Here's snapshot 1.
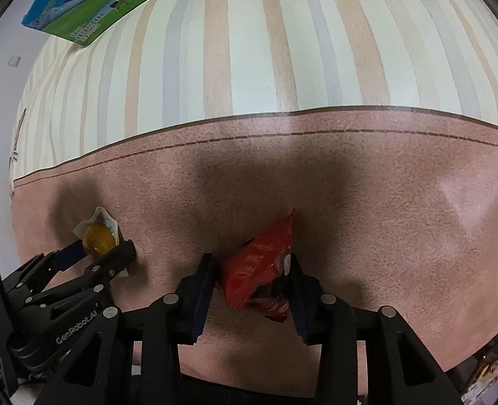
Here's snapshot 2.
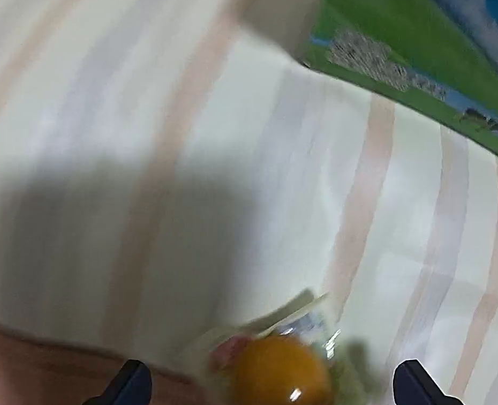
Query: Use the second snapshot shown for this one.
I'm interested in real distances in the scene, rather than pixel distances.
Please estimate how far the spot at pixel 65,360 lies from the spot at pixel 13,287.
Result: 3.6 cm
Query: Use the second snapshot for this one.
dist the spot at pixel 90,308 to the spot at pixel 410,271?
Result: 12.5 cm
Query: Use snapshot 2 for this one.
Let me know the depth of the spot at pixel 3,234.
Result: 10.4 cm
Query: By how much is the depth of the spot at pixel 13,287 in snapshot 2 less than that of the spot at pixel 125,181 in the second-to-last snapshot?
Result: 3.2 cm
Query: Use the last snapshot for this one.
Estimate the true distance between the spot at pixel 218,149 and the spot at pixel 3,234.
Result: 9.2 cm
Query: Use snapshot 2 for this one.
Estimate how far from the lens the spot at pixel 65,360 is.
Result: 10.3 cm
